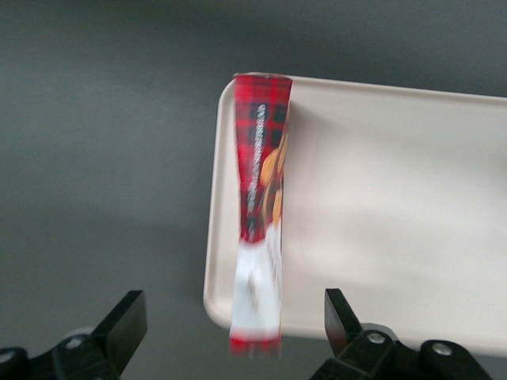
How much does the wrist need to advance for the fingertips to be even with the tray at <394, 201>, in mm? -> 167 mm
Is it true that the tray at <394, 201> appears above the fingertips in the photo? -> Yes
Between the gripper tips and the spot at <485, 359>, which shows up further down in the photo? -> The spot at <485, 359>
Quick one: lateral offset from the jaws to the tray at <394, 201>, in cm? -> Right by 16.1 cm
